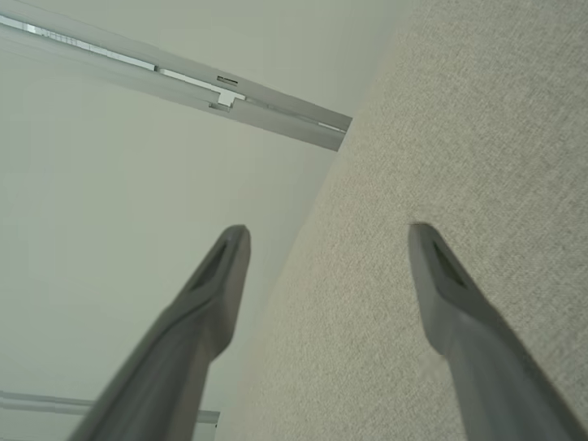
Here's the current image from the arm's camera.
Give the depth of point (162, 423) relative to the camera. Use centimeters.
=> Around 6.4 cm.
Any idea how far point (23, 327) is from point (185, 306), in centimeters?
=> ~108.3 cm
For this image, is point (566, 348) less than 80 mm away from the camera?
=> No.
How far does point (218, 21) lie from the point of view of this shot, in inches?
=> That's 24.6 in.
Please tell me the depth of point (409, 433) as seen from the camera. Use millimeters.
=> 207 mm, roughly.
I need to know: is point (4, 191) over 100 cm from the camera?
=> No.
